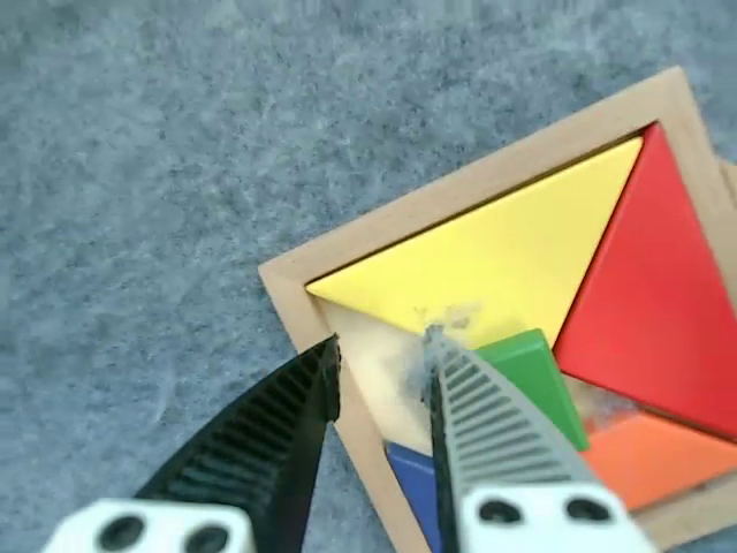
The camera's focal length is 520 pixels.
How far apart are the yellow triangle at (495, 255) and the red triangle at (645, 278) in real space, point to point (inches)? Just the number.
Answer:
1.5
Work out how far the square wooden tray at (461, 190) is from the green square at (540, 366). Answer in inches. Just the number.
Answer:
1.9
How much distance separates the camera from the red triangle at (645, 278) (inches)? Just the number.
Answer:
5.3
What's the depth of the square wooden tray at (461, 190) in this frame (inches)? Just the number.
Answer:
5.4
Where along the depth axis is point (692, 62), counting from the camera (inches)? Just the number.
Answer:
5.3
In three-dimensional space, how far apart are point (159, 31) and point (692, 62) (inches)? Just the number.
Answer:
5.6
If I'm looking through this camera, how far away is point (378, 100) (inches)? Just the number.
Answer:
5.6
